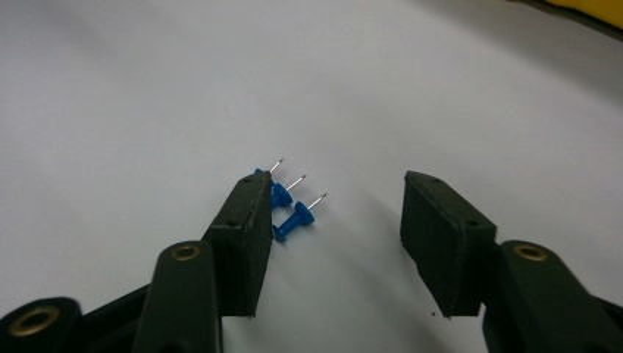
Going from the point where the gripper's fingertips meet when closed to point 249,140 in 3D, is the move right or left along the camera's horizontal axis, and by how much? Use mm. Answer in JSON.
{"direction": "left", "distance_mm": 34}

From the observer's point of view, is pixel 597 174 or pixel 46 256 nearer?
pixel 46 256

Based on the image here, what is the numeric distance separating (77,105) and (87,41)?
0.044m

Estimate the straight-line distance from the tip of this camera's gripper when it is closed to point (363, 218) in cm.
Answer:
1.4

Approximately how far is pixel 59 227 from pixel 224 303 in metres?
0.081

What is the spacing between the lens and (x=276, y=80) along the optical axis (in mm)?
149

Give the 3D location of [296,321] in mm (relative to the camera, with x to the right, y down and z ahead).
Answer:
(-4, 44, 97)

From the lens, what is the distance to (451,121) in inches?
5.52

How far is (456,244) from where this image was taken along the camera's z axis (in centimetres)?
6.8

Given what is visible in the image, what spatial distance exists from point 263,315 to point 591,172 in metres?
0.139

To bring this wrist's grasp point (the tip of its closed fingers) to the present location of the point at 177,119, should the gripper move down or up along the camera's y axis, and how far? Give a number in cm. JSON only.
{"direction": "up", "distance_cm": 3.1}

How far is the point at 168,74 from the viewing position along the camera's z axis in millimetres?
149

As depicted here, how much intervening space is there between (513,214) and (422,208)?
59mm

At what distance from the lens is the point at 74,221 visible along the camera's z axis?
111 millimetres

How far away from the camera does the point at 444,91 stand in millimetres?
149

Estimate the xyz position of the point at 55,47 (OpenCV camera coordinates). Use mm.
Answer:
(-126, -63, 156)

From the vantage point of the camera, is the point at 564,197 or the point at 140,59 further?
the point at 140,59

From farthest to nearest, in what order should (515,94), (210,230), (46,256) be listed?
(515,94) > (46,256) > (210,230)

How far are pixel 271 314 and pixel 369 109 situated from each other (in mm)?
93

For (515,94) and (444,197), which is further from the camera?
(515,94)

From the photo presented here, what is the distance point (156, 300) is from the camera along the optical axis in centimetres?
5.1

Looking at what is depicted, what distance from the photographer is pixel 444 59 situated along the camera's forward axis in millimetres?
161

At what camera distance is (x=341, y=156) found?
12.9 centimetres

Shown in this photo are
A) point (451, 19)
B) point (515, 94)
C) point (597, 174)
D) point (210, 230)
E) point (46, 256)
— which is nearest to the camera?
point (210, 230)

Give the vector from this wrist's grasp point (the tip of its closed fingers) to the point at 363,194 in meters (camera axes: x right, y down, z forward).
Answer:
(0.011, 0.000, 0.008)

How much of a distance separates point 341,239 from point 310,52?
0.323 ft

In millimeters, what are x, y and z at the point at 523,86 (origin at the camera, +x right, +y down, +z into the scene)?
(103, -44, 153)
